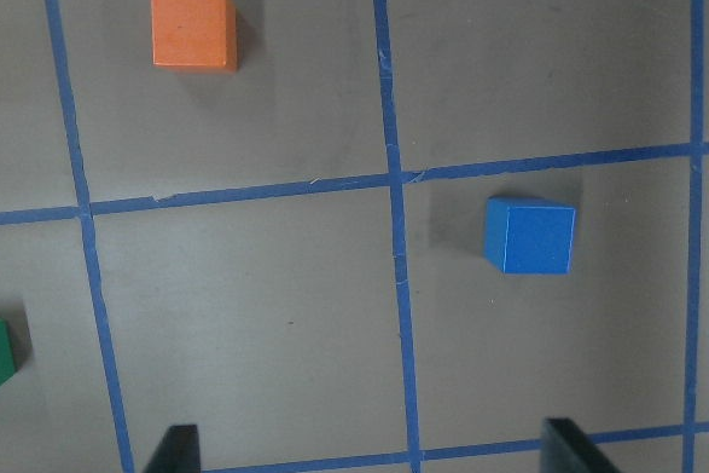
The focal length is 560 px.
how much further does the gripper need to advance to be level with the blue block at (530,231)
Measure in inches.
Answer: In the gripper's forward direction, the gap from the tips to the blue block at (530,231) measures 9.5 in.
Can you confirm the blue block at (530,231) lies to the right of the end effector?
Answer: yes
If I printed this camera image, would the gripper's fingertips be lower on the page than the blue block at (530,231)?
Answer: Yes.
